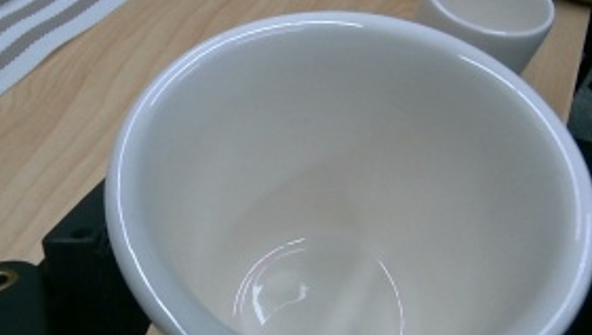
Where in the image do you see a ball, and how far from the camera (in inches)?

not visible

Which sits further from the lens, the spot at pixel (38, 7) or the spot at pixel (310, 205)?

spot at pixel (38, 7)

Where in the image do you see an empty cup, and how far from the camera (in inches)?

(346, 209), 5.0 inches

